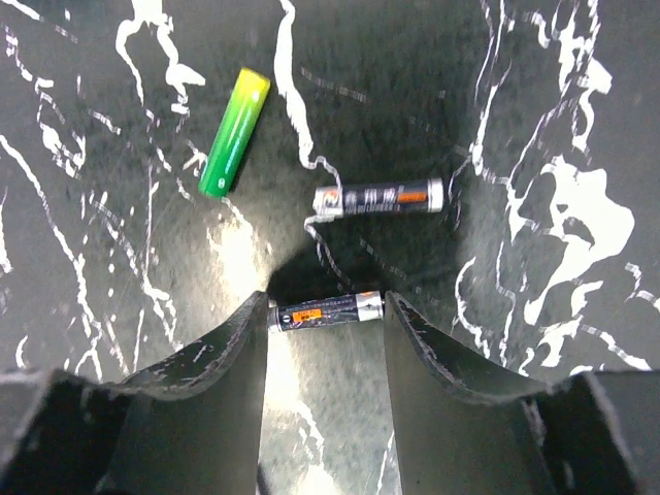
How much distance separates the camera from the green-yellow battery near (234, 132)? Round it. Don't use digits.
Thirteen centimetres.

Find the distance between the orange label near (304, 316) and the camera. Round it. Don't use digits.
Fifteen centimetres.

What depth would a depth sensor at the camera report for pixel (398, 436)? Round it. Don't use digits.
Twelve centimetres.

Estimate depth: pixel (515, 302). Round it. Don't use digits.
Fifteen centimetres.

